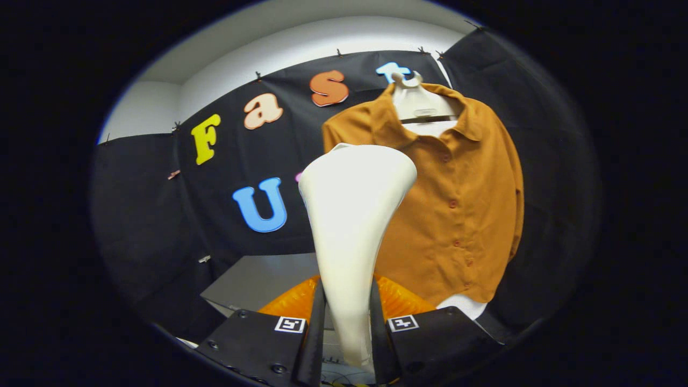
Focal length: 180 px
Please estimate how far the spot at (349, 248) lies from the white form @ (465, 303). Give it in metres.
0.434
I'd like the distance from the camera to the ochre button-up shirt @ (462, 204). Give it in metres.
0.281
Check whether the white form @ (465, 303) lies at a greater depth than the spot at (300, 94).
no
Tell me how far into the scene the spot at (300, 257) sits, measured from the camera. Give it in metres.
0.538
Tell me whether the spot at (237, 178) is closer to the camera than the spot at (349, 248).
no
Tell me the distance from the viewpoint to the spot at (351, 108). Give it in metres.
0.294
